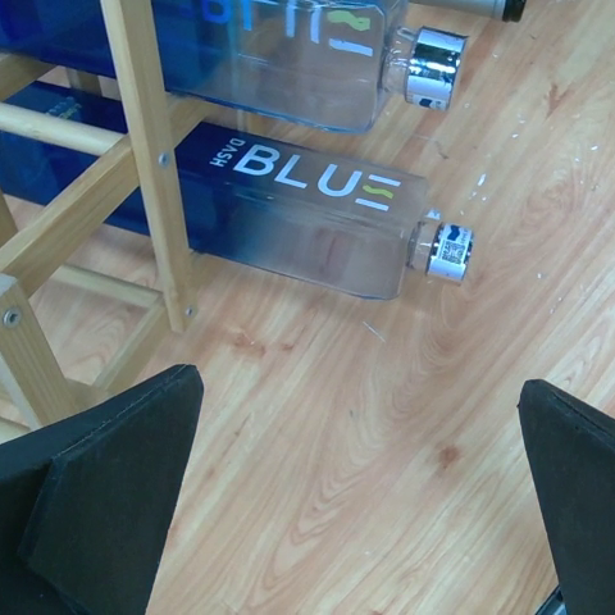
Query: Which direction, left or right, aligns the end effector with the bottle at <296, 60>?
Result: left
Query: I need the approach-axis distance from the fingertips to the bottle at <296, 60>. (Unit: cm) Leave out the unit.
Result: 16
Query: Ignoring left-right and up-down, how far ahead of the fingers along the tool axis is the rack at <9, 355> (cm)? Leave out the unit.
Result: 3
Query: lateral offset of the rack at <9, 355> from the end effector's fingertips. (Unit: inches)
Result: 5 left
